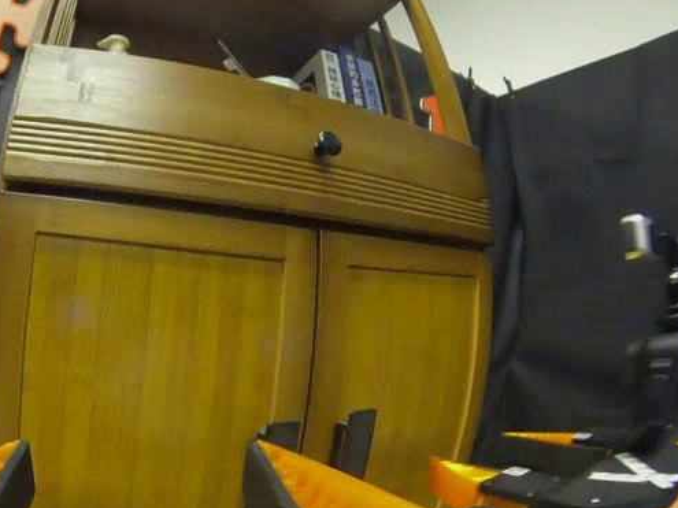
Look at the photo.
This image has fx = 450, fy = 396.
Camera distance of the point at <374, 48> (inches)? roughly 29.5 inches
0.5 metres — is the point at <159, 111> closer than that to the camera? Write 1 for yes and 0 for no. 1
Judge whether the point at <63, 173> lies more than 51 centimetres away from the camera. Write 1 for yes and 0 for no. 0
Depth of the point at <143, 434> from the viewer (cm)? roughly 27.1 centimetres
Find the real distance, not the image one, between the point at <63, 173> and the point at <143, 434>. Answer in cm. roughly 22.7 centimetres
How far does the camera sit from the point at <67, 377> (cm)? roughly 24.3 centimetres
